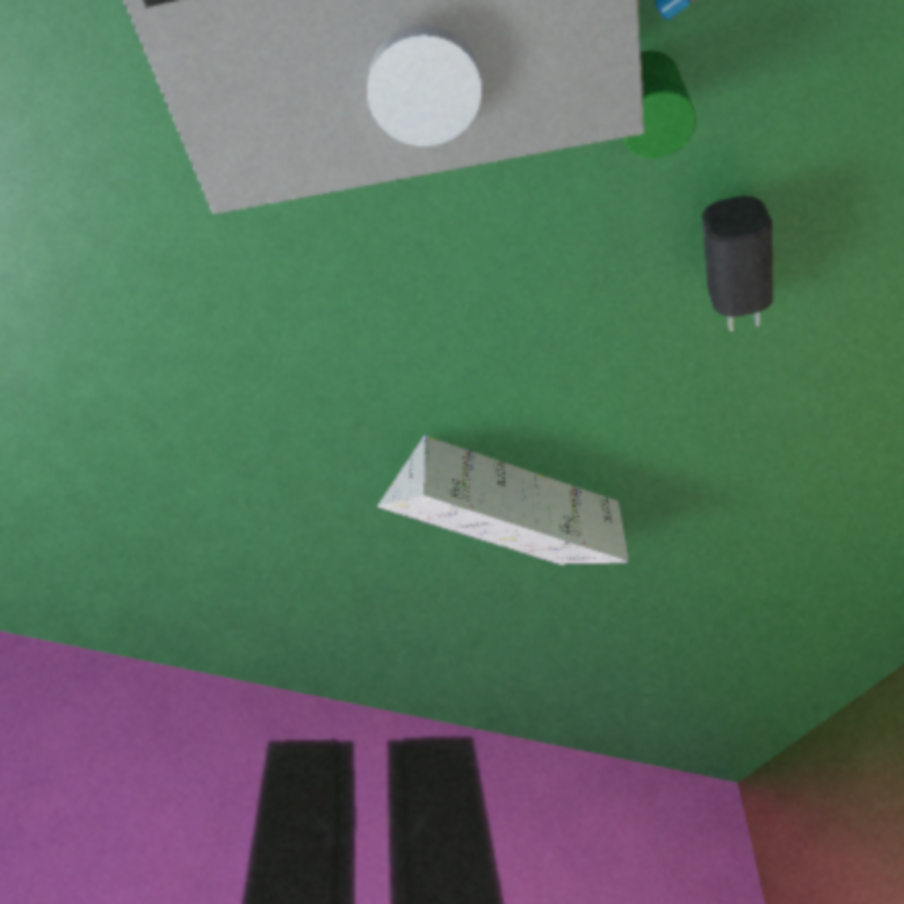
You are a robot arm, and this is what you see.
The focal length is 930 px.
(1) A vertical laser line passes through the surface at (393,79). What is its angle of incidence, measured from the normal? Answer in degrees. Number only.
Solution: 0
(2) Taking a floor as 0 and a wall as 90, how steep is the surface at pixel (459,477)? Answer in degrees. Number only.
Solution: 90
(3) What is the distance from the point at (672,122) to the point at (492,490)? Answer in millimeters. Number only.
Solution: 251
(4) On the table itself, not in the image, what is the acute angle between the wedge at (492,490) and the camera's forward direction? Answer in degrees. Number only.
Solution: 64
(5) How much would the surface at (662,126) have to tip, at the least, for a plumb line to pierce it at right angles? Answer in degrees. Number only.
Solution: 0
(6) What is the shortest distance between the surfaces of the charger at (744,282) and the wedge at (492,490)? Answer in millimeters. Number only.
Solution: 160
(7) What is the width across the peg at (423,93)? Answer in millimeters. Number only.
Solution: 40
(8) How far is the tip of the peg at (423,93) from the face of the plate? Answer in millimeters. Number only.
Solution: 10
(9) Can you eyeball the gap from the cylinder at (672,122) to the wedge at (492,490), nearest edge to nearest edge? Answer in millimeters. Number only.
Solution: 228
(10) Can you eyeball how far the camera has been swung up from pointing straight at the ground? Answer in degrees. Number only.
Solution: 46
